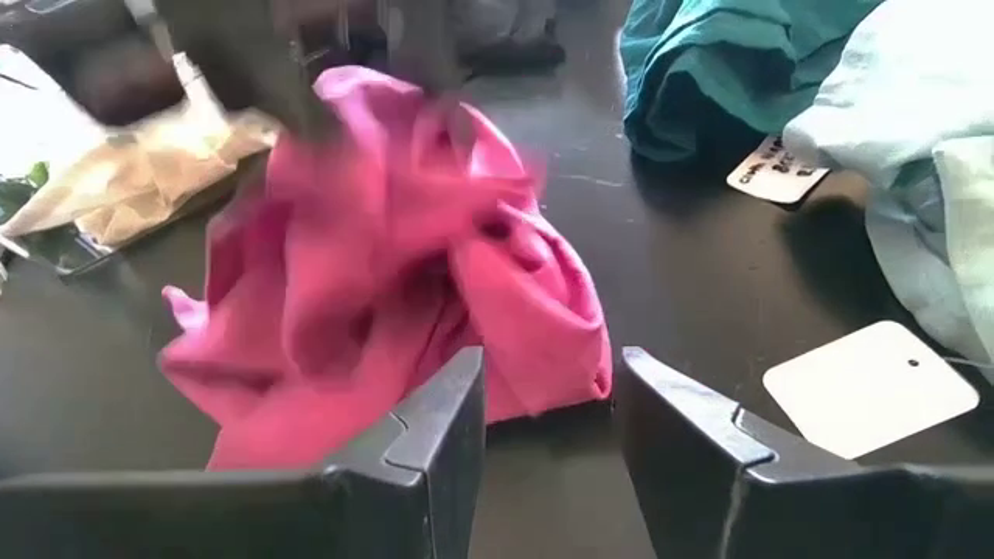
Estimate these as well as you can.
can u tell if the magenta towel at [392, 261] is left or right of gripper Left
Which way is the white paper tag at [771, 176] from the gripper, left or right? Right
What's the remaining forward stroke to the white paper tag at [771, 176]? 5.6in
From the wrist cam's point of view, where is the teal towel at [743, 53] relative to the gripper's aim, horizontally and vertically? 4.0in right and 2.9in up
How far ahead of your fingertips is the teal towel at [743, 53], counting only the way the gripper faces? 6.5in
